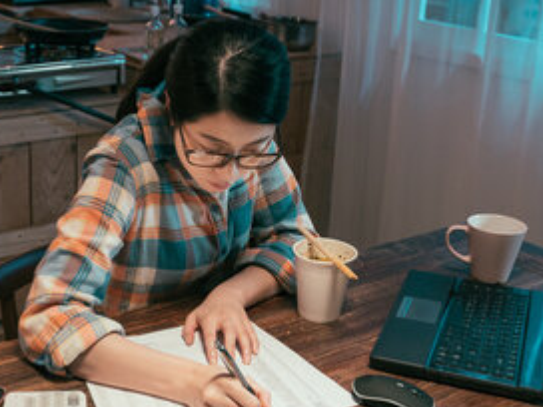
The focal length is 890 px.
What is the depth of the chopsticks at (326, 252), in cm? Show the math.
Edges: (299, 228), (355, 280)
Real size ≈ 12.6 cm
Size in the image = √((355 − 299)² + (280 − 228)²) = 76 px
Depth = focal length × real size ÷ size in the image = 890 × 12.6 ÷ 76 = 147.6 cm
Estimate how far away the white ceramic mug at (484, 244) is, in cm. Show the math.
Edges: (444, 236), (526, 236)
Real size ≈ 14.8 cm
Size in the image = 526 − 444 = 82 px
Depth = focal length × real size ÷ size in the image = 890 × 14.8 ÷ 82 = 160.6 cm
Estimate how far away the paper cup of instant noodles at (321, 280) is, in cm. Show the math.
Edges: (325, 238), (325, 324)
Real size ≈ 14.2 cm
Size in the image = 324 − 238 = 86 px
Depth = focal length × real size ÷ size in the image = 890 × 14.2 ÷ 86 = 147.0 cm
